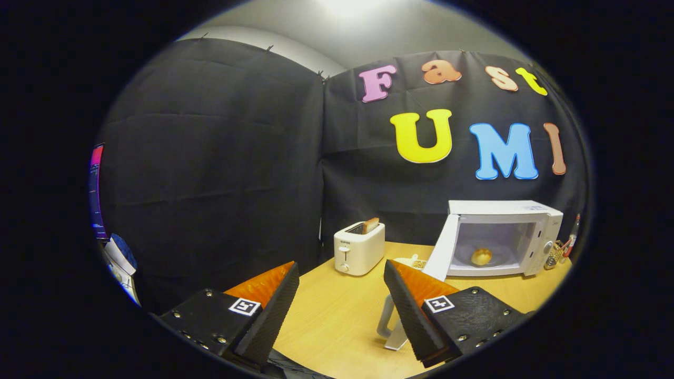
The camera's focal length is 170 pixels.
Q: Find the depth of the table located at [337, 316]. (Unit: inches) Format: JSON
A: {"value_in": 12.2}
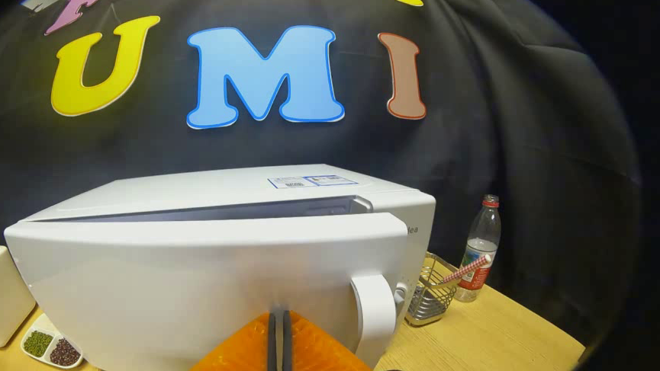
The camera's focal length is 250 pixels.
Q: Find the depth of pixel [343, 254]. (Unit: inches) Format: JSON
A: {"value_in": 5.1}
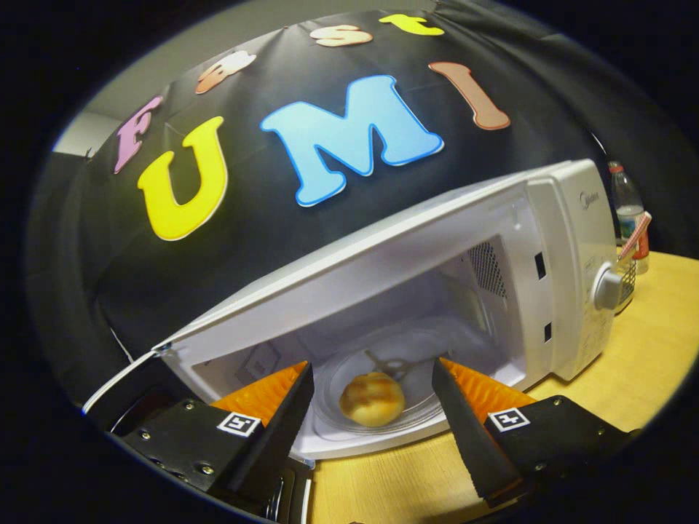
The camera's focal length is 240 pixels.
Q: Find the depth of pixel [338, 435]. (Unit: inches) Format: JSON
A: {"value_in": 7.2}
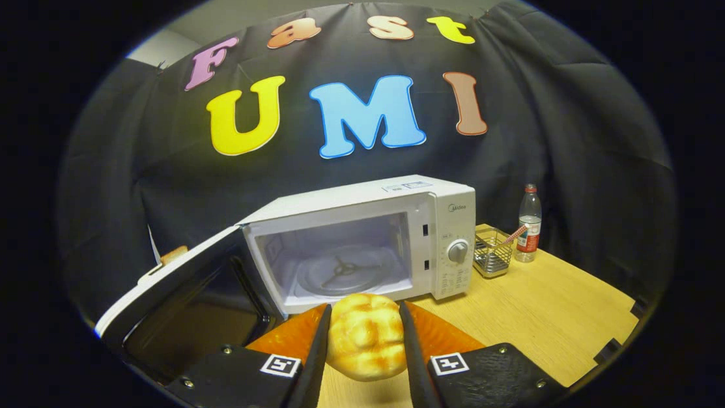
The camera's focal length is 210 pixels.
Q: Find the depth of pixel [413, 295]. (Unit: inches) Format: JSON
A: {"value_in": 14.1}
